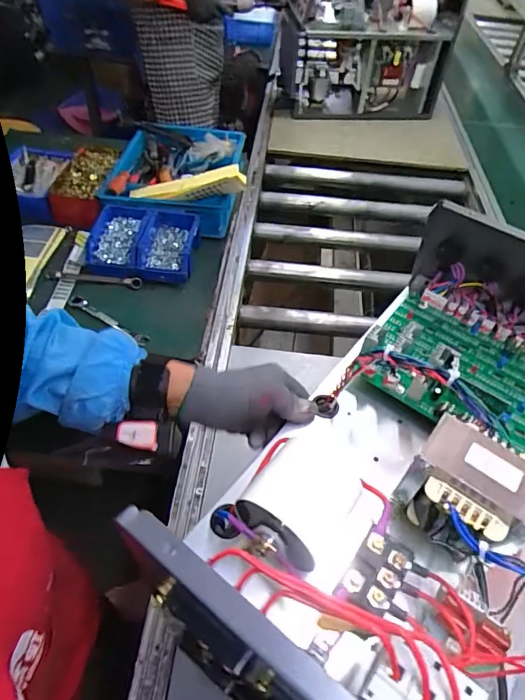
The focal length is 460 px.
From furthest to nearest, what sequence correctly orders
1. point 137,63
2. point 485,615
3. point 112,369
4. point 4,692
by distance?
point 137,63 > point 112,369 > point 485,615 > point 4,692

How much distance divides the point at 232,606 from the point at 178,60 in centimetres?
165.1

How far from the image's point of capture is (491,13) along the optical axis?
2.116 meters

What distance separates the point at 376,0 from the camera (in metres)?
1.270

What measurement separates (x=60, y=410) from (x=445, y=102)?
172.6 cm

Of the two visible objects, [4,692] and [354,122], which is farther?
[354,122]

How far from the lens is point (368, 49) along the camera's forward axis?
1.323 m

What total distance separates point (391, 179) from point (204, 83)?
0.735m

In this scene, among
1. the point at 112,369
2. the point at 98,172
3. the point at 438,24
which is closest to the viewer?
the point at 112,369

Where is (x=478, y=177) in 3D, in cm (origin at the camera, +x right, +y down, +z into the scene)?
(59.1, -47.3, 125.9)

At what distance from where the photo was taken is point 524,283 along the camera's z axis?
0.504 metres

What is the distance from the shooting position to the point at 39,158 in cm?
106.7

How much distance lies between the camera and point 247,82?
1.935m

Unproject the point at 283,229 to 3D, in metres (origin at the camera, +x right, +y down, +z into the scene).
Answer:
(0.051, -0.294, 1.122)

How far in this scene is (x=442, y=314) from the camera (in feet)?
1.817

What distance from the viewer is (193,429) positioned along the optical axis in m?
0.736

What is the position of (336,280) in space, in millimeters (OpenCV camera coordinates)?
(166, -156, 1034)

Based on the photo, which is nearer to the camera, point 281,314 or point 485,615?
point 485,615

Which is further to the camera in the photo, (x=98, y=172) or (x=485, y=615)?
(x=98, y=172)

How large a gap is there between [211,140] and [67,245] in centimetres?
44.8

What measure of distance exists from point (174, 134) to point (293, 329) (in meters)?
0.588

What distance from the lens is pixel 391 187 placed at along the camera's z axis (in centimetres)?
130.3

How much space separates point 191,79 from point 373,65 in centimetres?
59.5
